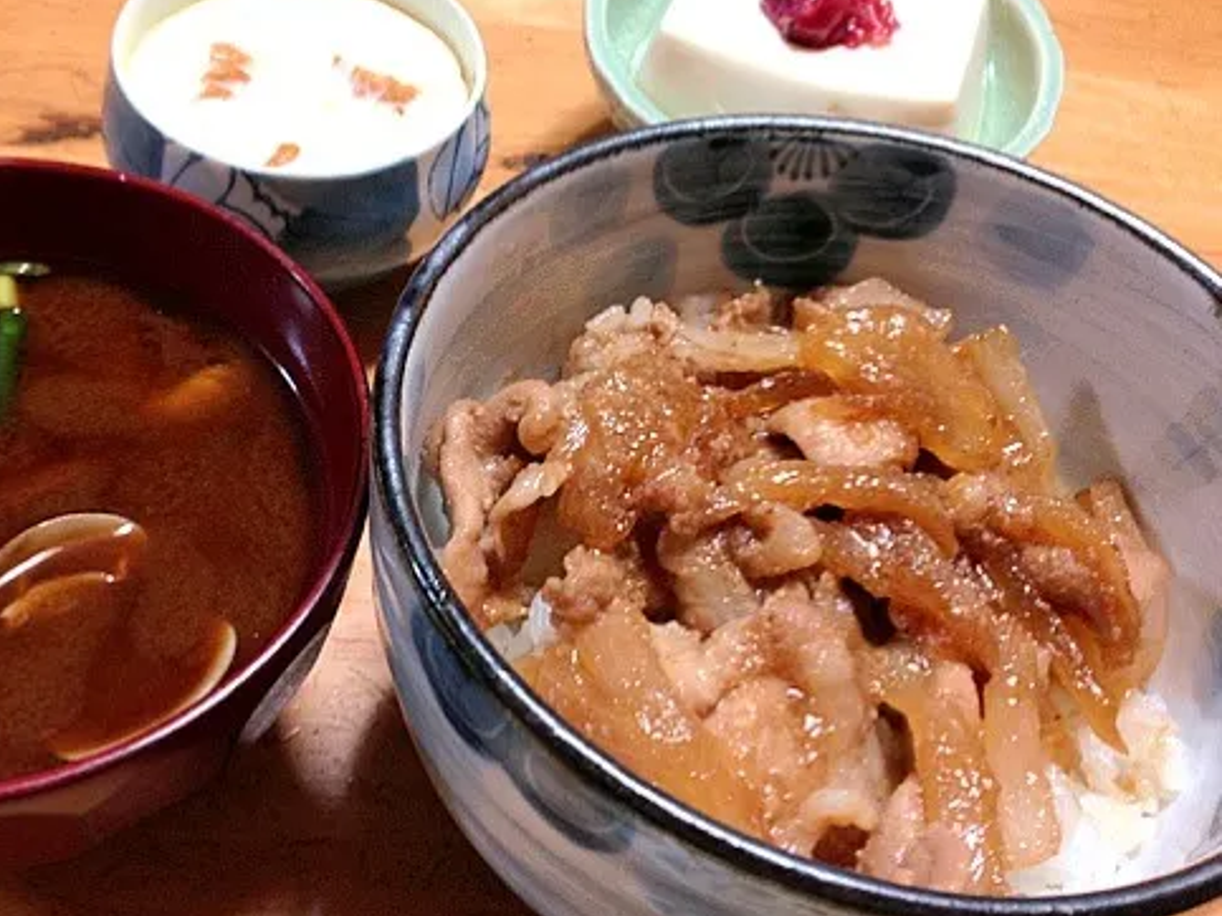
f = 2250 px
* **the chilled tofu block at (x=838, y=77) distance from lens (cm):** 54.0
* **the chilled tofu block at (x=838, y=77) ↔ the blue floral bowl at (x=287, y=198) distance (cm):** 14.6
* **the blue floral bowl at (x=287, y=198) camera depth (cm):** 48.0
